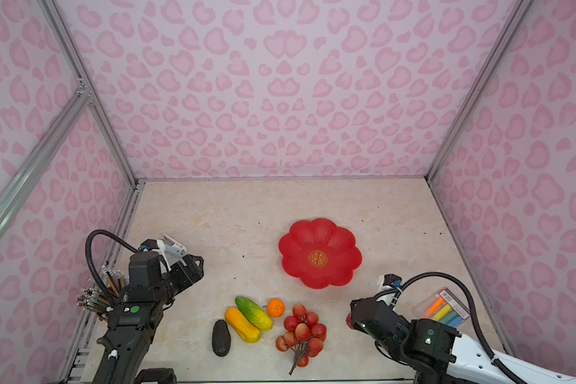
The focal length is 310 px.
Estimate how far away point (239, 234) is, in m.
1.07
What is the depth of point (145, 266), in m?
0.60
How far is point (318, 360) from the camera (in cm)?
81.0
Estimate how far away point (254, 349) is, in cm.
83.1
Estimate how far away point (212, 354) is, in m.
0.80
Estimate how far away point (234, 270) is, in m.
0.98
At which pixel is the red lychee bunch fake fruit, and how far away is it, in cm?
(304, 335), 76.6 cm
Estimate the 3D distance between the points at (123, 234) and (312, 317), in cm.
70.9
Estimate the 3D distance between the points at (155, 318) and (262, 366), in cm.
36.0
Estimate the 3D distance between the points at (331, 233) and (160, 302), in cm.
60.7
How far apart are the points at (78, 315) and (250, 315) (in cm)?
52.8
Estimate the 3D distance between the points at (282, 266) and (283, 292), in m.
0.08
